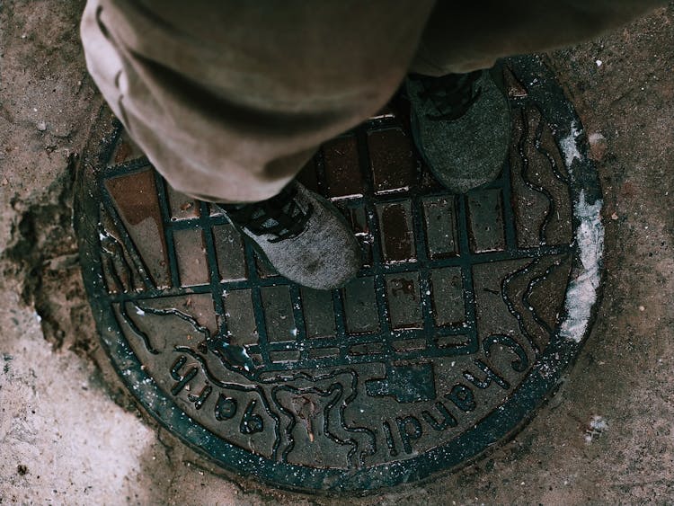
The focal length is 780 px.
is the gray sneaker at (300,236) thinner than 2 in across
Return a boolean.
false
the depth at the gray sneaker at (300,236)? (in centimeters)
85.3 cm or so.
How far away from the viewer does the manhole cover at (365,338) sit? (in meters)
Roughly 0.925 m.
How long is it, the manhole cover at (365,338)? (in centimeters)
59.5 cm end to end.
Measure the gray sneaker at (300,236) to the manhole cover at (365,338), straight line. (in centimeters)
Somewhere around 15.8 cm.
